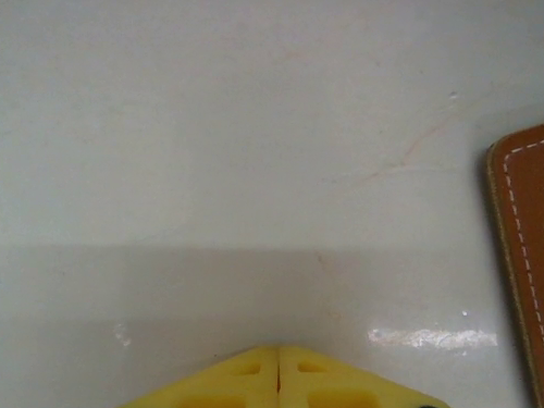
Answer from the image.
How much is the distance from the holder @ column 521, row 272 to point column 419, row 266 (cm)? Somewhere around 2cm.
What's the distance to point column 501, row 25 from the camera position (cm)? It's roughly 8cm from the lens.
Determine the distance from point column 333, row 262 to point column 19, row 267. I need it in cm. Roughly 6cm in a straight line.
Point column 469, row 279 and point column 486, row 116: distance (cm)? About 3cm apart.
